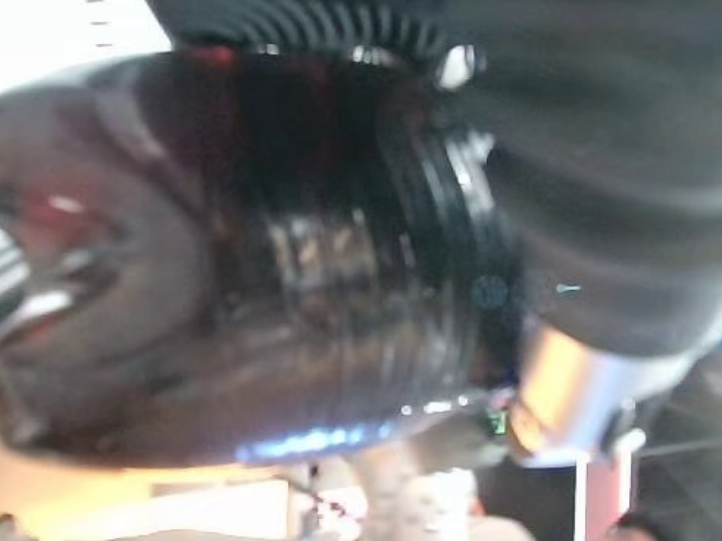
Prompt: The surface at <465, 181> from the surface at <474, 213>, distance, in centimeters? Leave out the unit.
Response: 0.6

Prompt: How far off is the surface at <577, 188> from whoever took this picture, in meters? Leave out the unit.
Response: 0.066

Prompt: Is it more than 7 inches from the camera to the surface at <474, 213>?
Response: No.

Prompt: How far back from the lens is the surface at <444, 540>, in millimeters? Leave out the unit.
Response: 238

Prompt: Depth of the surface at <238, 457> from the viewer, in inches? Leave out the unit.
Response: 3.4

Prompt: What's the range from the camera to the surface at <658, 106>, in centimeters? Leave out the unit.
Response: 5.6

